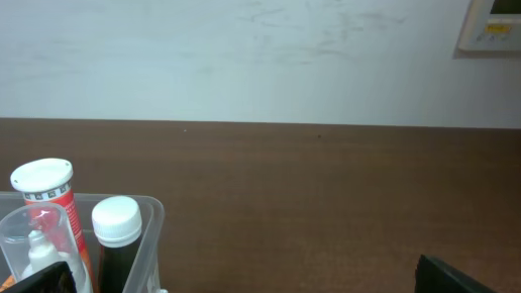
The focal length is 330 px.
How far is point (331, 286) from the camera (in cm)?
29.8
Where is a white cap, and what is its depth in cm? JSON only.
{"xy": [116, 216], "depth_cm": 20.6}
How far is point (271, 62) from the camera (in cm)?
59.8
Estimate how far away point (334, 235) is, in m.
0.36
